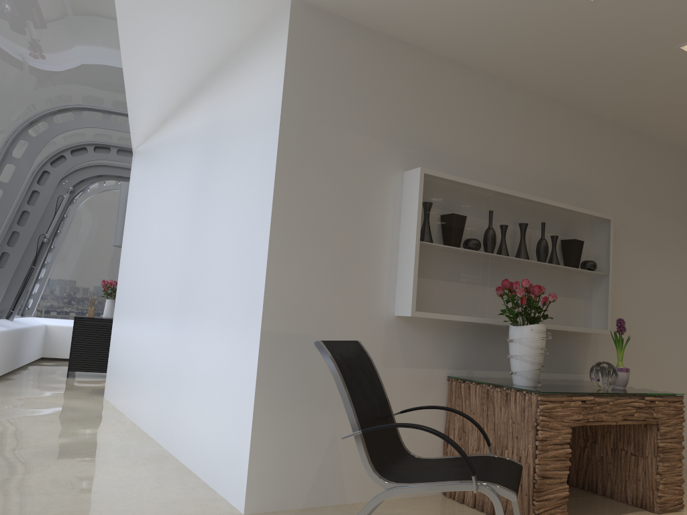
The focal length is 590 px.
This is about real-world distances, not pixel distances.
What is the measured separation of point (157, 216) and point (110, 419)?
1.93 meters

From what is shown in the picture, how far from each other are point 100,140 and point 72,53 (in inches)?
113

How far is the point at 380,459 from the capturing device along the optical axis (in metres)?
2.69

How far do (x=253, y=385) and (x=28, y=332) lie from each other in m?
7.21

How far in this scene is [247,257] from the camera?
3.55m

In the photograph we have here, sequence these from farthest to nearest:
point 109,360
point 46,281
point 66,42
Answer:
point 46,281 > point 109,360 > point 66,42

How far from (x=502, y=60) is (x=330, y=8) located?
1272 mm

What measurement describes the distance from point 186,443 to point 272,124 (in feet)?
7.36

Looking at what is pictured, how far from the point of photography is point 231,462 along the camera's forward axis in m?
3.38

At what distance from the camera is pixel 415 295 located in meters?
3.60

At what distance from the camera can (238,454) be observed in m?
3.30

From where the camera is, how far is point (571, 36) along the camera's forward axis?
12.0 feet

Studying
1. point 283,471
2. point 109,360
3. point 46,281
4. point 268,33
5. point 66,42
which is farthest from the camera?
point 46,281

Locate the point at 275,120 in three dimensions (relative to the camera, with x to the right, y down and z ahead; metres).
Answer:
(-0.39, -0.79, 3.44)

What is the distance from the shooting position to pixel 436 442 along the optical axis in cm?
383

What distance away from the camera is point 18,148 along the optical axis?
6.81 metres

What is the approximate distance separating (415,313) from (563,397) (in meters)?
0.95

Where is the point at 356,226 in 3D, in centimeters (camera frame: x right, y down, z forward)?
(8, -19, 361)

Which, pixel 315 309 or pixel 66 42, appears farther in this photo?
pixel 66 42

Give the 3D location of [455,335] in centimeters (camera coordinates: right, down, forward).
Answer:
(75, 52, 397)

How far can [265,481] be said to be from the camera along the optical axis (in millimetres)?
3215

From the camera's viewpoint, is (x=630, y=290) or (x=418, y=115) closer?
(x=418, y=115)

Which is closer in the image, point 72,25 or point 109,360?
point 72,25
